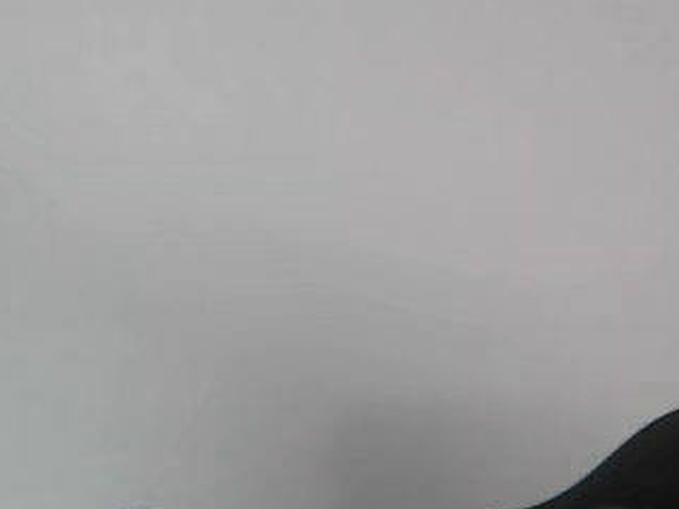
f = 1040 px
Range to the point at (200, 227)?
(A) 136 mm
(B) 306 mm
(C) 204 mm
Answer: B
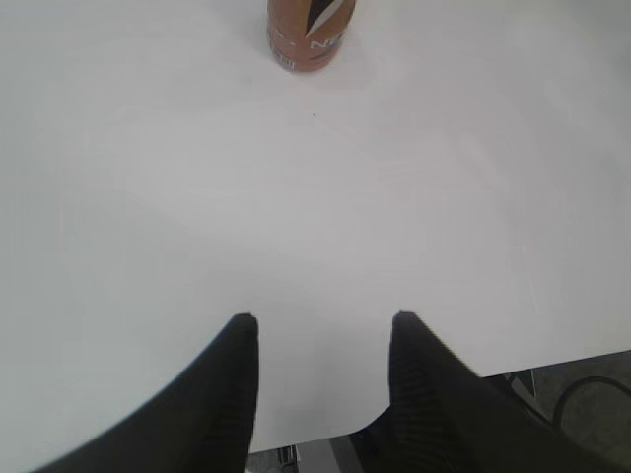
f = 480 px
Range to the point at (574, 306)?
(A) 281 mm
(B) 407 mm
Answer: B
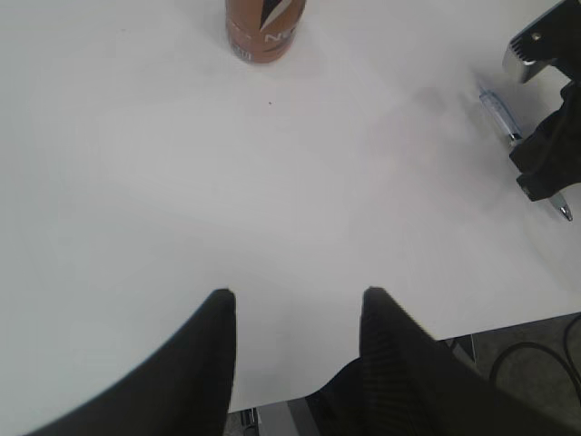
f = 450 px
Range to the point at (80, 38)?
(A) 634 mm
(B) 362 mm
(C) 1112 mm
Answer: B
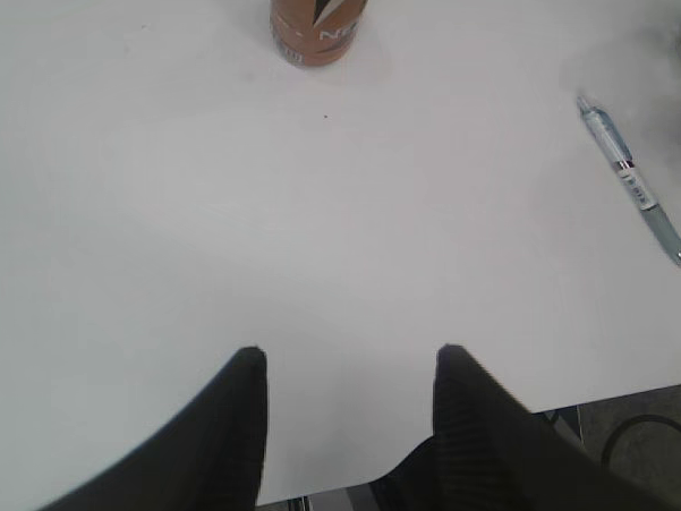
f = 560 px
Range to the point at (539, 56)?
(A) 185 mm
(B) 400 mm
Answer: B
